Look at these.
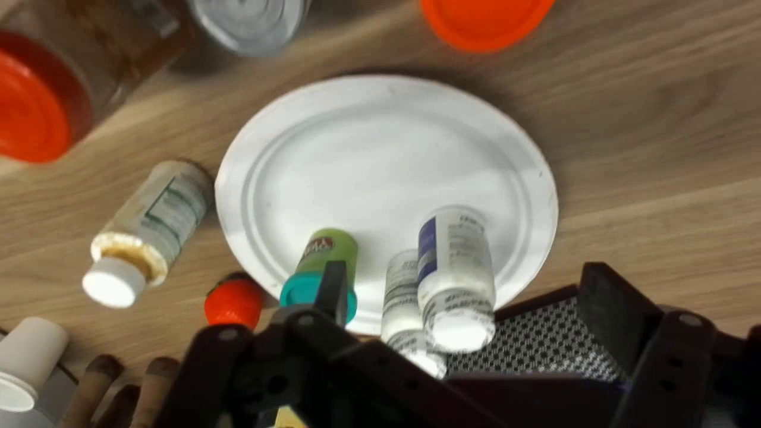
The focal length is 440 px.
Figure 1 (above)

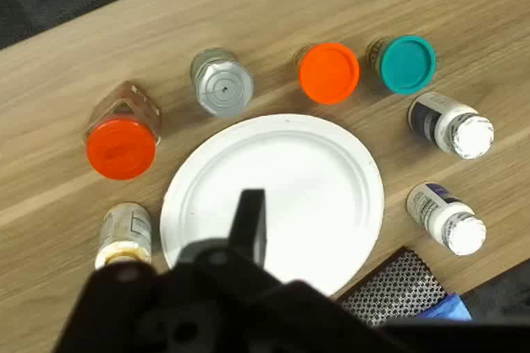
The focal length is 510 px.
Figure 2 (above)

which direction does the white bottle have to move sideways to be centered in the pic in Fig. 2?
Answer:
left
